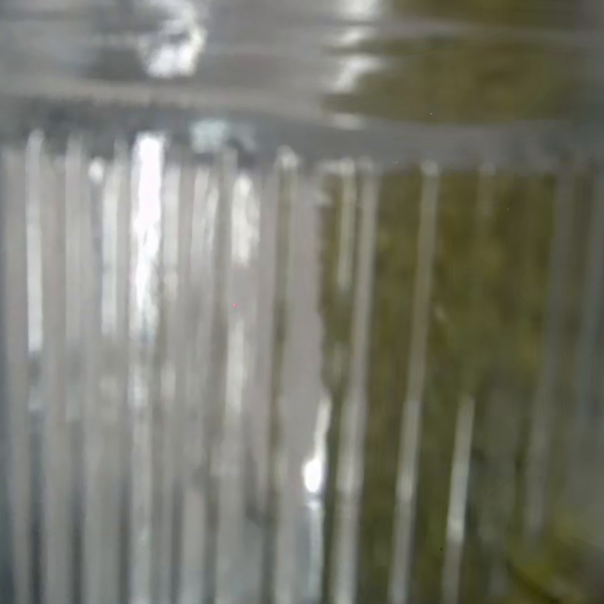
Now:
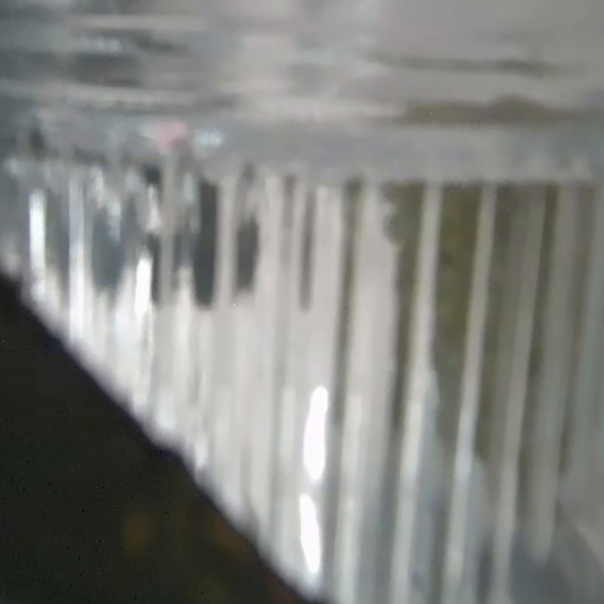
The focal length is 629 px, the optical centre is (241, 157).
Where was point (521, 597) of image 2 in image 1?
moved
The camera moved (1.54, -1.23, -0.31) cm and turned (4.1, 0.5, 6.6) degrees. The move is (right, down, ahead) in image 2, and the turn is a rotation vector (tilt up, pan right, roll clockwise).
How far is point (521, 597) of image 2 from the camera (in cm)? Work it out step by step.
In image 1: it moved, so can't triangulate
Depth by eye ≈ 5.0 cm
